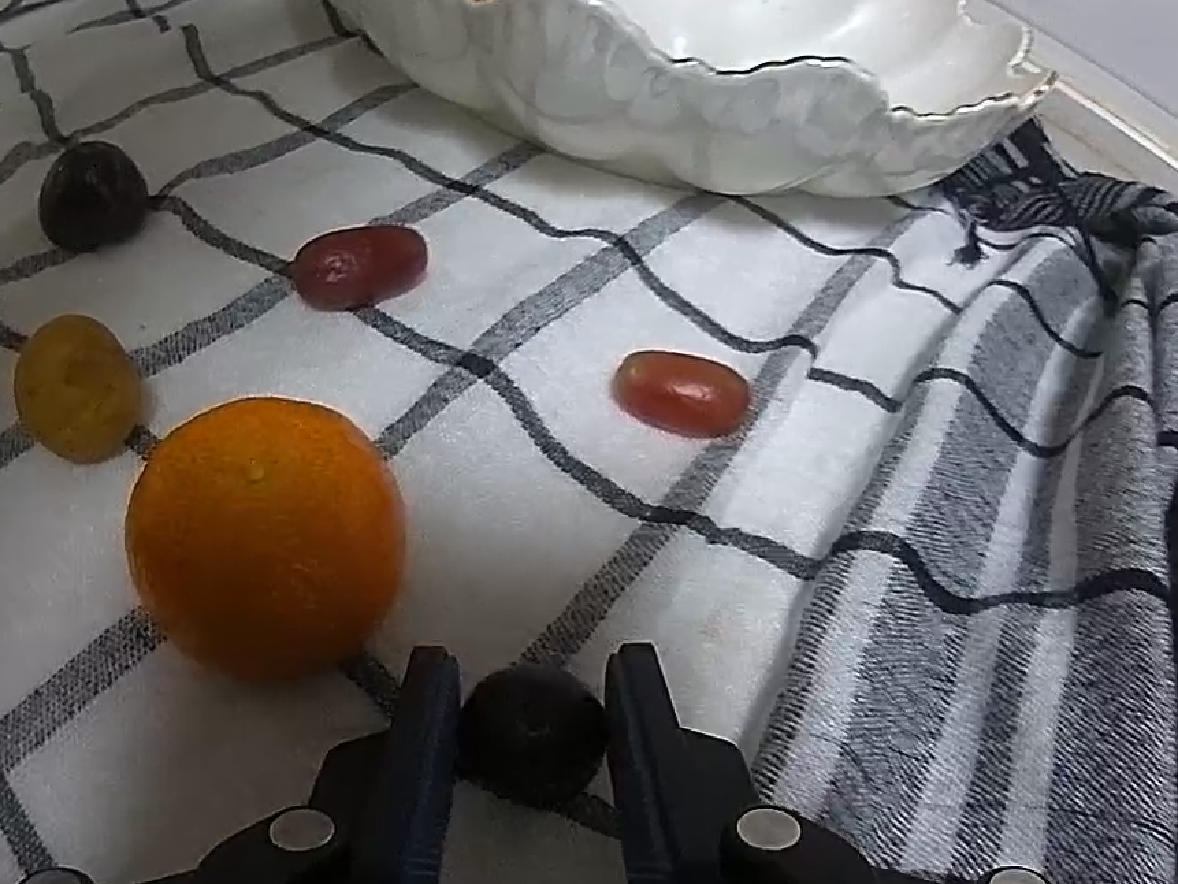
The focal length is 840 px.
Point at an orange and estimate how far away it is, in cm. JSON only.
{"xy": [263, 523], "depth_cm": 11.4}
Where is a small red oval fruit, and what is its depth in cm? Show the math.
Pixel: (682, 393)
Edge pixels: (615, 377), (748, 410)
Span in pixels = sqrt((748 - 615)^2 + (410 - 377)^2) = 137 px
Real span: about 3.0 cm
Depth = focal length * real span / span in pixels = 840 * 3.0 / 137 = 18.4 cm
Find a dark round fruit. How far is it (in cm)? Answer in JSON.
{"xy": [530, 727], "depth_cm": 11.3}
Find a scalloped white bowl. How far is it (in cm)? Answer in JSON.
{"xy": [720, 40], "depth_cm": 33.7}
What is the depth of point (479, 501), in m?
0.160
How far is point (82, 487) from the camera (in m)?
0.146
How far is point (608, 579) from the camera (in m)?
0.153
